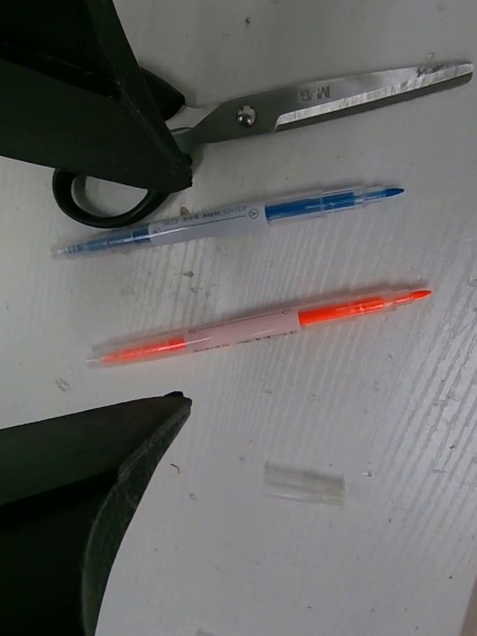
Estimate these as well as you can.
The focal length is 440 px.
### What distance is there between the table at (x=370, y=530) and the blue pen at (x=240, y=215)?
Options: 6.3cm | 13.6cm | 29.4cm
13.6cm

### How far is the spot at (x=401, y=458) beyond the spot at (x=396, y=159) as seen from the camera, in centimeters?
2.3cm.

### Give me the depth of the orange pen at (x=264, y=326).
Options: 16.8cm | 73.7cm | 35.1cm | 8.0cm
16.8cm

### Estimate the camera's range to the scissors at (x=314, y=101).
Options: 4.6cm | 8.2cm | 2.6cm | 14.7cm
14.7cm

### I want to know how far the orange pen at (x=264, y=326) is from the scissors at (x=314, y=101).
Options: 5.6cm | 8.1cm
8.1cm

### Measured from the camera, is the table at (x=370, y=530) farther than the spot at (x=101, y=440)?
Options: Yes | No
Yes

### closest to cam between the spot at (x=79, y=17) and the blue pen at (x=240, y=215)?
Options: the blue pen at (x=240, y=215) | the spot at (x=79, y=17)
the spot at (x=79, y=17)

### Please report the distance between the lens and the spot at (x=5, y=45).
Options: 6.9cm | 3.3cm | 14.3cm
6.9cm

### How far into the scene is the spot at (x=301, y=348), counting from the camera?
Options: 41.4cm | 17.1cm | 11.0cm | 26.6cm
17.1cm

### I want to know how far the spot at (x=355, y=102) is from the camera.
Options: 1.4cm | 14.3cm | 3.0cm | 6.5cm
14.3cm

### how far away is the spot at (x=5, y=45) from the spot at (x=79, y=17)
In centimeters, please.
1.7cm.

